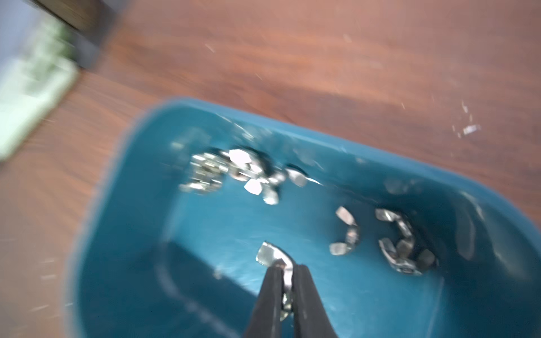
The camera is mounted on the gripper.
From the camera, how far is point [336, 201] (millimeters)? A rough figure will do. Tell me briefly. About 154 millimetres.
Find the depth of the storage box at [117, 234]. [millimeters] A rough figure will do. Tell me briefly. 147 millimetres or so.
distance camera the wing nut at [271, 252]
[millimeters] A rough figure will do. Tell me briefly. 159 millimetres, roughly.
the depth at point [102, 164] (millimeters)? A rough figure will do. Tell me briefly. Maybe 243 millimetres.
Which has the lower depth value, point [272, 58] or point [419, 202]? Tell me briefly. Point [419, 202], I think.
What's the range from the camera to point [101, 17] (millimeters)? A rough figure will do. Tell me briefly. Around 302 millimetres.
what's the real distance point [258, 264] to the storage box at [117, 234]
[millimeters] A rough figure will do. Answer in a sentence. I get 113 millimetres.
In this picture, how far from the camera is point [425, 306] (millimeters)? A rough figure will do. Tell me briefly. 127 millimetres or so.
